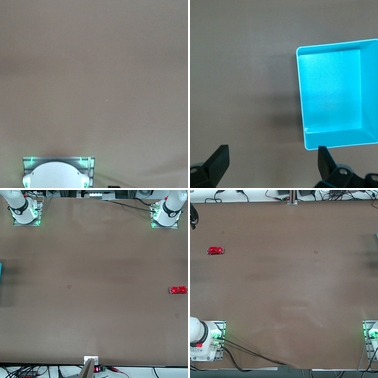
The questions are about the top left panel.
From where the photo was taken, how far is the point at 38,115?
58.6 centimetres

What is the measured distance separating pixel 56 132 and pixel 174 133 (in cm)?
29.2

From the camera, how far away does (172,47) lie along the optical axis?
21.11 inches

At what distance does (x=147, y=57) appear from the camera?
1.777ft

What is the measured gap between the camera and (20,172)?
68.3cm

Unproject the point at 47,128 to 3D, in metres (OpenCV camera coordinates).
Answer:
(-0.116, 0.086, 0.610)

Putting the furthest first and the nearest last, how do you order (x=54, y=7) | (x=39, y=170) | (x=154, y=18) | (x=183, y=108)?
1. (x=39, y=170)
2. (x=183, y=108)
3. (x=154, y=18)
4. (x=54, y=7)

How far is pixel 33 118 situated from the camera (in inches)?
23.22

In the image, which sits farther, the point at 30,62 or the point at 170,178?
the point at 170,178

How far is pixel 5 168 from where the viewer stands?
2.195 ft

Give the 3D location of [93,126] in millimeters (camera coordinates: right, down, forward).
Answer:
(-4, 80, 623)

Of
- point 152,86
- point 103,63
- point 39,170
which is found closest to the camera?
point 103,63

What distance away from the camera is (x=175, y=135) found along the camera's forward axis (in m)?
0.667

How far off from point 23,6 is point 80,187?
0.484m

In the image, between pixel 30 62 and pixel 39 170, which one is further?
pixel 39 170

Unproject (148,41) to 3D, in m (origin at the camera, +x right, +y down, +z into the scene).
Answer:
(0.106, -0.103, 0.523)

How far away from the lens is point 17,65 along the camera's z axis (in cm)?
51.2

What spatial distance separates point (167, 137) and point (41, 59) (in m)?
0.376

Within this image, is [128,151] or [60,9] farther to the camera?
[128,151]

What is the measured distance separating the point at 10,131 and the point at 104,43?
1.022 feet

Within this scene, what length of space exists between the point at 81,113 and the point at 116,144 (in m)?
0.137

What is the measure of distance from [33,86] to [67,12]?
0.174 metres

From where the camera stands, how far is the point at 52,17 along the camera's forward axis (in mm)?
471
